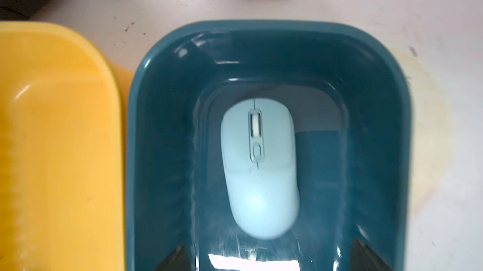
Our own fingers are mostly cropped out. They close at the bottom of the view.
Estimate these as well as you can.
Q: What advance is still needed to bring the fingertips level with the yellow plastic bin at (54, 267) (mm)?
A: 58
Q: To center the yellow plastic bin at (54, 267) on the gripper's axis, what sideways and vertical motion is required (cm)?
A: 20.5 to the left / 9.8 down
